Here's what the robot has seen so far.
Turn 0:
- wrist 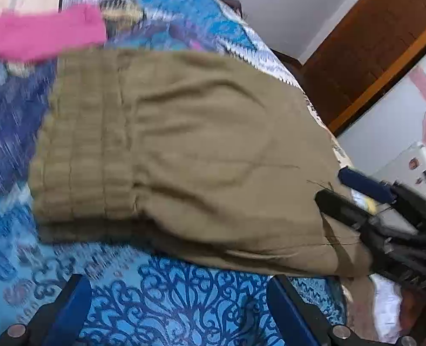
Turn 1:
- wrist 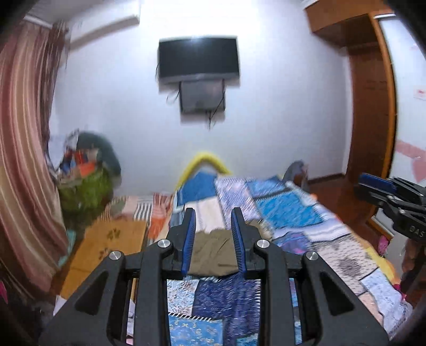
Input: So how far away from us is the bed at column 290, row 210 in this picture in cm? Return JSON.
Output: {"answer_cm": 64.6}
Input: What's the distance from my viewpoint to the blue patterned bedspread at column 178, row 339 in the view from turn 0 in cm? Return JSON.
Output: {"answer_cm": 9.5}
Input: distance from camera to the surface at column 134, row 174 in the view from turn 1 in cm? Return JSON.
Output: {"answer_cm": 150.7}
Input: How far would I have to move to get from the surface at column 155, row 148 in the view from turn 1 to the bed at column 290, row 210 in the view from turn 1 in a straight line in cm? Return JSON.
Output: {"answer_cm": 126.9}
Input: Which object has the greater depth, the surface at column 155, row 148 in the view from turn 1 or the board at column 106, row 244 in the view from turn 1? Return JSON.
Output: {"answer": "surface at column 155, row 148 in the view from turn 1"}
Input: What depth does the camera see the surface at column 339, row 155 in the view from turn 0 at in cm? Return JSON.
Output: {"answer_cm": 42.7}
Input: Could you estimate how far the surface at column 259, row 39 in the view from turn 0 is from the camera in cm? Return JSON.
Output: {"answer_cm": 56.3}
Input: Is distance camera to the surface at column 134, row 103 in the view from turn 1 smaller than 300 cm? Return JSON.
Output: {"answer": true}
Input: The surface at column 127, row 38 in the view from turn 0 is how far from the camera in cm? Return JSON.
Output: {"answer_cm": 28.3}
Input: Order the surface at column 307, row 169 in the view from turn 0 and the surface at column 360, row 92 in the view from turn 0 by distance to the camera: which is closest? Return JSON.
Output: {"answer": "surface at column 307, row 169 in the view from turn 0"}
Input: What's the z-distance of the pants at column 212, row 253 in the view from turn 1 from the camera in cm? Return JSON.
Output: {"answer_cm": 48.1}
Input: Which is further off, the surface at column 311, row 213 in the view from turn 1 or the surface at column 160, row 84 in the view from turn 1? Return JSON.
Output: {"answer": "surface at column 160, row 84 in the view from turn 1"}
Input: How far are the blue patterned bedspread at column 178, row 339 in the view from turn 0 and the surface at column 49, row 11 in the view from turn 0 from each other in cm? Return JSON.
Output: {"answer_cm": 56.2}
